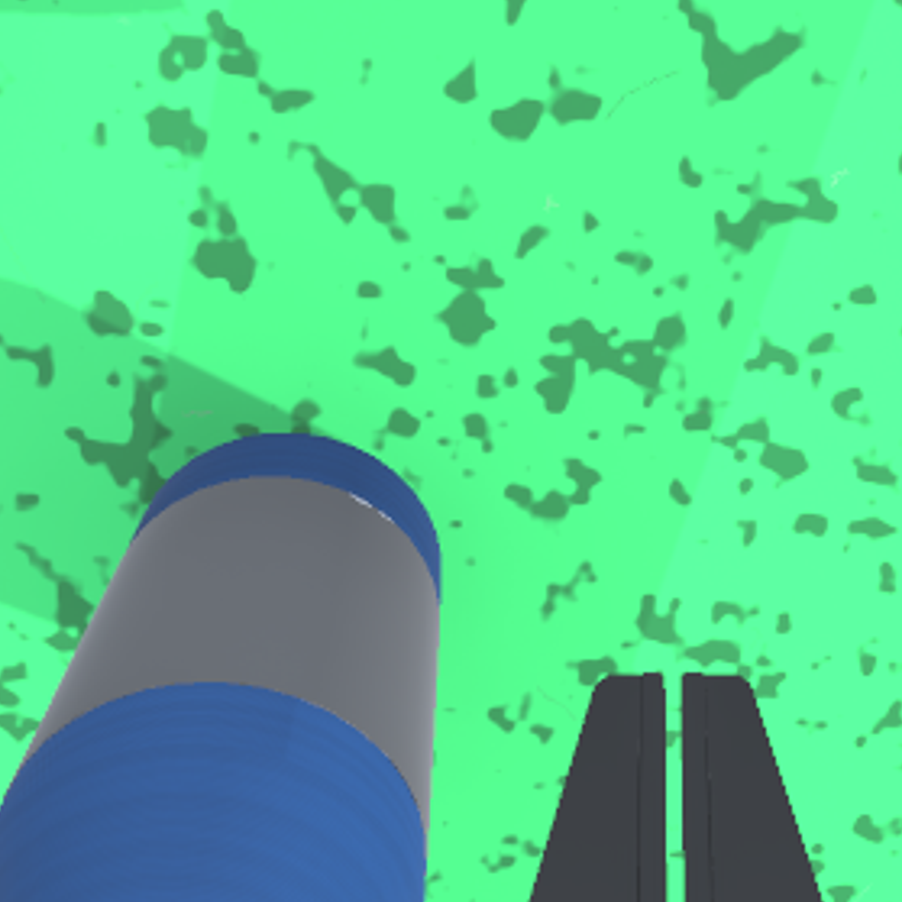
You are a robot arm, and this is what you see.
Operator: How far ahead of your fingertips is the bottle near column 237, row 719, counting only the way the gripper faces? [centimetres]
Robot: 2.4 cm.
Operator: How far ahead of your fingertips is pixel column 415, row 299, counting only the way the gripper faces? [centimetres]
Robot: 9.7 cm.
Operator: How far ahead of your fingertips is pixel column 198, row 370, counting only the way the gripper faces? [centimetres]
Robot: 9.1 cm.
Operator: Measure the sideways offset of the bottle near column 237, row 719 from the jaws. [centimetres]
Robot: 4.2 cm left.
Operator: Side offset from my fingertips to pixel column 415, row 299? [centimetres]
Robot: 3.5 cm left.
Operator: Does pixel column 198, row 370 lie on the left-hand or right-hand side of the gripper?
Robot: Left.
